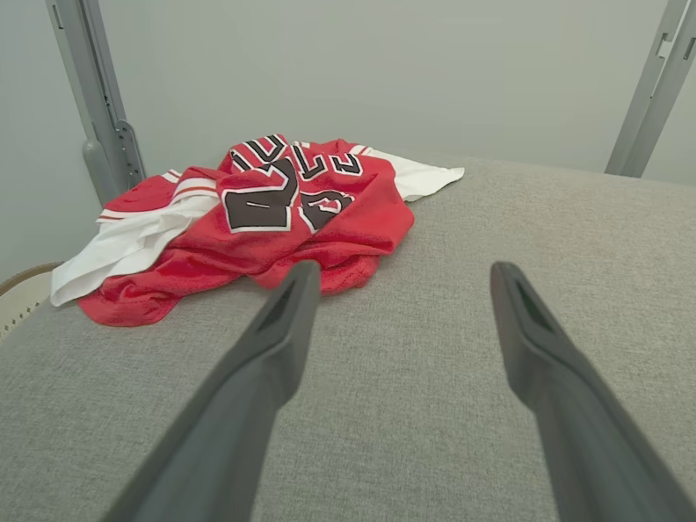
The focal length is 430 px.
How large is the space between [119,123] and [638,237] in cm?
92.8

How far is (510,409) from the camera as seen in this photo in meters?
0.23

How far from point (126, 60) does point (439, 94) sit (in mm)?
592

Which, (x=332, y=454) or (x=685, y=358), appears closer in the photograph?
(x=332, y=454)

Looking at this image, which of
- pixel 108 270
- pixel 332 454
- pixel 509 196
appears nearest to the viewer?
pixel 332 454

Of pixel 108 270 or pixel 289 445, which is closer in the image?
pixel 289 445

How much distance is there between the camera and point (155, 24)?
0.78 meters

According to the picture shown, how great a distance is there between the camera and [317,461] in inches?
8.60

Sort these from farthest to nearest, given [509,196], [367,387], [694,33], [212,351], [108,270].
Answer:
[694,33] > [509,196] > [108,270] > [212,351] > [367,387]

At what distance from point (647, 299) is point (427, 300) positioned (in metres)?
0.16

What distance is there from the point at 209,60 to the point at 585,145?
715 millimetres

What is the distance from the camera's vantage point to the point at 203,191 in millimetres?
342

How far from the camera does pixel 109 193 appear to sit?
0.85 metres

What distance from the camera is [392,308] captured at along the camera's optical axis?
28.9 centimetres

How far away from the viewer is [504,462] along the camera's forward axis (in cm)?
21.5

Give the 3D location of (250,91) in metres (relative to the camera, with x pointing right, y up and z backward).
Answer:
(-0.183, 0.321, -0.824)

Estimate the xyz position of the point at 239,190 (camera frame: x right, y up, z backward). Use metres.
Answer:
(-0.071, 0.047, -0.292)

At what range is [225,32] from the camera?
0.77 metres

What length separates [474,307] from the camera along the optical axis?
290mm

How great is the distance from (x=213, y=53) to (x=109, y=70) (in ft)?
0.69

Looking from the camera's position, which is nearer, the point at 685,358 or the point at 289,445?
the point at 289,445

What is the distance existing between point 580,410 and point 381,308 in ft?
0.74

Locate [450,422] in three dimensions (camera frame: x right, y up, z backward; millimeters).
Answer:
(56, -88, -230)
